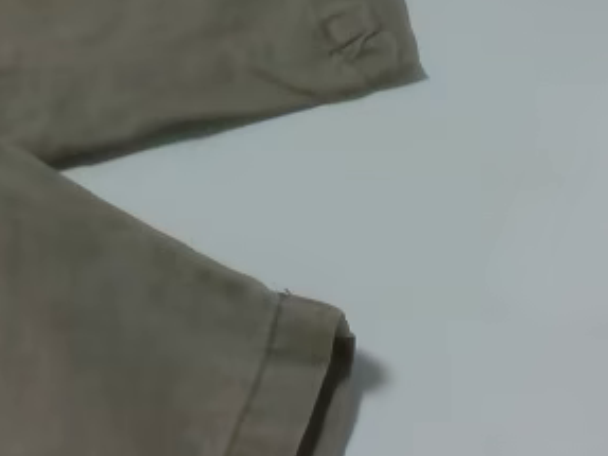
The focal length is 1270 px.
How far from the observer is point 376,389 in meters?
0.418

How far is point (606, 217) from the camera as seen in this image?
0.465 m

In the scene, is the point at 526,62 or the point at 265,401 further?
the point at 526,62

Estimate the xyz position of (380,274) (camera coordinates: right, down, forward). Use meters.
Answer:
(0.026, 0.016, 0.444)

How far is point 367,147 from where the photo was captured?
47.8 centimetres

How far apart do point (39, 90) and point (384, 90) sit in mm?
133

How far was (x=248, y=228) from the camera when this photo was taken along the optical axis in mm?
452

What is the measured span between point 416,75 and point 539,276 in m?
0.100

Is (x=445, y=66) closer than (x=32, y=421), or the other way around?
(x=32, y=421)

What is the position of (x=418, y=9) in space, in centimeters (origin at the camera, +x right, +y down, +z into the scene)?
(4.7, -9.0, 52.5)

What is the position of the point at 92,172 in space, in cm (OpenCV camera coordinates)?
(-7.7, -2.0, 46.2)

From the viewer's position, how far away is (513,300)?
0.442 metres

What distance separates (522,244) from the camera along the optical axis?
0.456m

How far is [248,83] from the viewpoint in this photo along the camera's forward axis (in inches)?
19.13

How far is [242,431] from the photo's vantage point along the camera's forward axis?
0.400m

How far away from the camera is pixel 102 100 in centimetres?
46.9

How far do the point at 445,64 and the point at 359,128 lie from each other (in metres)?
0.050

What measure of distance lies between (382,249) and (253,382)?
0.073 meters

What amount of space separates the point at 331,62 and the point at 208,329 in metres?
0.133

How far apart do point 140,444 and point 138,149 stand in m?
0.122
